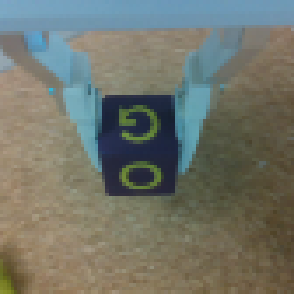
physical length of the purple block near (138, 145):
0.053 m
required jaw opening for the purple block near (138, 145):
0.035 m
viewer distance to the purple block near (138, 145):
0.169 m
